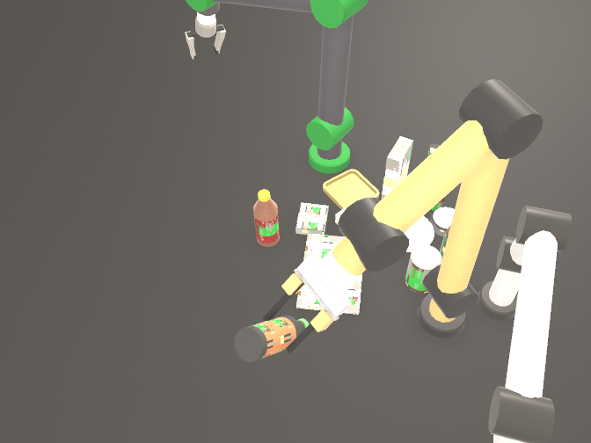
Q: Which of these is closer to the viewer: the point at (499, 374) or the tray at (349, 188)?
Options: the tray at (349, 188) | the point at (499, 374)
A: the point at (499, 374)
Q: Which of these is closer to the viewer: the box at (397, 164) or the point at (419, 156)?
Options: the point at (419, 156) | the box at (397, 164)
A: the box at (397, 164)
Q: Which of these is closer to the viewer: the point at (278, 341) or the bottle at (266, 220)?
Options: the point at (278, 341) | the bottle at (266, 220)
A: the point at (278, 341)
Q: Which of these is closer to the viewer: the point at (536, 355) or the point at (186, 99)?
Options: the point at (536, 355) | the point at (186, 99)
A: the point at (536, 355)
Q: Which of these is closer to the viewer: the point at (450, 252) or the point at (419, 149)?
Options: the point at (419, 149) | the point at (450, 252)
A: the point at (450, 252)
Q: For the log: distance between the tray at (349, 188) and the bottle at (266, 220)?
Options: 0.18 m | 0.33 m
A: 0.33 m
